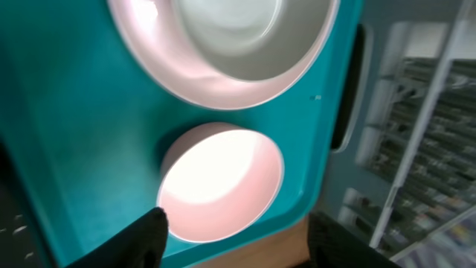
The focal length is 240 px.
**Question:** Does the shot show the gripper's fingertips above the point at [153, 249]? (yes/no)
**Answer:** yes

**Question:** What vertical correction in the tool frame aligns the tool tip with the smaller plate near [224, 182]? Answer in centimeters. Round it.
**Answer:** down by 10

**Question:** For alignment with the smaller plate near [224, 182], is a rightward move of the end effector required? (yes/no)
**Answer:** no

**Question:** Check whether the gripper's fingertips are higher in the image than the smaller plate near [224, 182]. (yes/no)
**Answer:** no

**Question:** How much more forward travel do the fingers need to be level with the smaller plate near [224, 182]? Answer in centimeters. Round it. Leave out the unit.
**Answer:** 15

